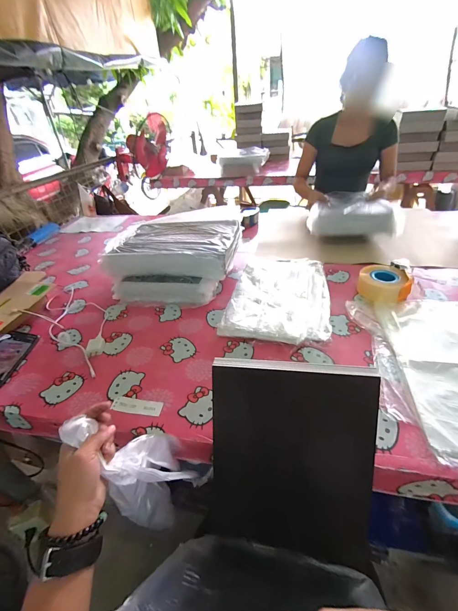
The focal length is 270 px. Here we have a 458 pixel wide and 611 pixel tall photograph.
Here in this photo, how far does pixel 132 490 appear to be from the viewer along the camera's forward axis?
0.381 m

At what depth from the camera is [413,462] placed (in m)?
0.434

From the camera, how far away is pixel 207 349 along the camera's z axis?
0.664 meters

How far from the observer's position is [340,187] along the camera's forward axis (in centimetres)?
139.6

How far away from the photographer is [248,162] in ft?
7.237

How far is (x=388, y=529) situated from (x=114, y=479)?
884 millimetres

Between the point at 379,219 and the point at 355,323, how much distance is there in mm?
487

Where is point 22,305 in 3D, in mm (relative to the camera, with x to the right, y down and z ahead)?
(-583, -1, 768)

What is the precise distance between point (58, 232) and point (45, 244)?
6.02 inches

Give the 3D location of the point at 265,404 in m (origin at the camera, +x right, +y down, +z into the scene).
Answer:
(0.057, 0.154, 0.424)

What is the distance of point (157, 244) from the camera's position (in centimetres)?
86.2

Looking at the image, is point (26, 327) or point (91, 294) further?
point (91, 294)

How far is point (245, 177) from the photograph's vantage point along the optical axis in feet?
7.106

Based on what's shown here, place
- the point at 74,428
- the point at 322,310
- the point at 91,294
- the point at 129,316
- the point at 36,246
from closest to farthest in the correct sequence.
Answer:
1. the point at 74,428
2. the point at 322,310
3. the point at 129,316
4. the point at 91,294
5. the point at 36,246

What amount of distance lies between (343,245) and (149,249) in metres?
0.737

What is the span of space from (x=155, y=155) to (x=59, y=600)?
216.5 cm

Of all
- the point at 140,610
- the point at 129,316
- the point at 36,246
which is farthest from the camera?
the point at 36,246

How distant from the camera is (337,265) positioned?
94.3cm

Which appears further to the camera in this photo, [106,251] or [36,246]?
[36,246]

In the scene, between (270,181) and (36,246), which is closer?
(36,246)

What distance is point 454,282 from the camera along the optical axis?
798 millimetres

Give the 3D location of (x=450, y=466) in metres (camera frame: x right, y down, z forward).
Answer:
(0.344, 0.251, 0.423)

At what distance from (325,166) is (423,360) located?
3.714ft
